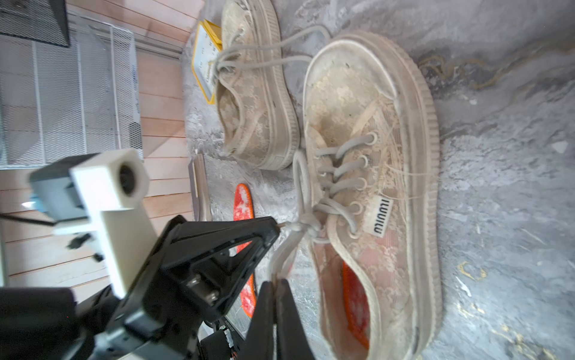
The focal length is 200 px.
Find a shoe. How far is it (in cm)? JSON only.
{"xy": [256, 113], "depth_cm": 23.5}
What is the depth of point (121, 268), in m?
0.127
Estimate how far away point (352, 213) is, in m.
0.139
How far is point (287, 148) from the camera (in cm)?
25.5
